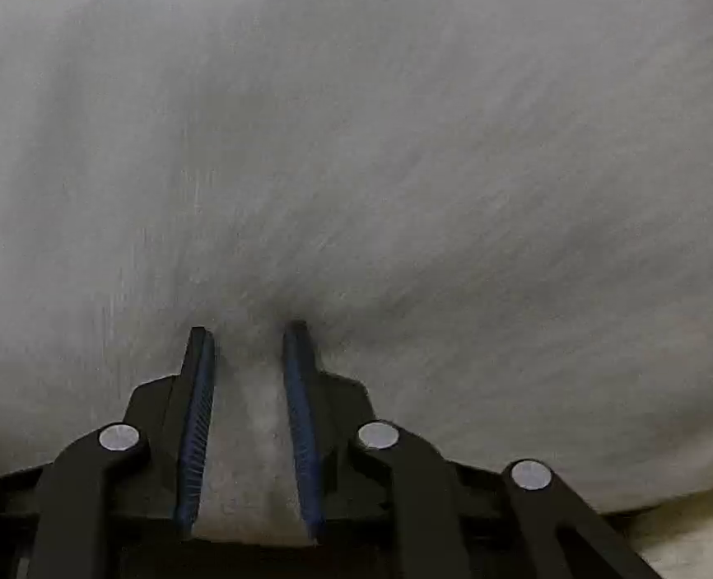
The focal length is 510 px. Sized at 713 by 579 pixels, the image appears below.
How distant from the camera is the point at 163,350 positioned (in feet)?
0.480

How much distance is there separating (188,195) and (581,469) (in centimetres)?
15.2

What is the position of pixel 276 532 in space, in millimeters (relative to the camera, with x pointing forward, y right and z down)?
(140, -20, 74)

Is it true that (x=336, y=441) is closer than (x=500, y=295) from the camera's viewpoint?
Yes

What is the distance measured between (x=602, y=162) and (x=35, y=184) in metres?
0.201

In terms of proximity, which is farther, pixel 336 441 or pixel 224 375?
pixel 224 375

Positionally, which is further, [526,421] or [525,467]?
[526,421]

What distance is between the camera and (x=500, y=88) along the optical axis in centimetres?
15.7

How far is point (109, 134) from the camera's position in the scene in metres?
0.159

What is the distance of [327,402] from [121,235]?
0.321ft

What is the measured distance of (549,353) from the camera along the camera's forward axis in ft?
0.470

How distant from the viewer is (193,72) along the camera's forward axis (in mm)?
161

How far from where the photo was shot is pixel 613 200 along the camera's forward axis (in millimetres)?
148

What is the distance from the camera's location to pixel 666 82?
0.154m

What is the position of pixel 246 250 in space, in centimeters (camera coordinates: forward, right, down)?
(15.1, -3.3, -1.2)

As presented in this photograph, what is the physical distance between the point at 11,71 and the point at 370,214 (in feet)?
0.558

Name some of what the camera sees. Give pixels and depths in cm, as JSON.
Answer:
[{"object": "sweater", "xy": [289, 137], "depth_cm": 15.7}]

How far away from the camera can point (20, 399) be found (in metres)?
0.148
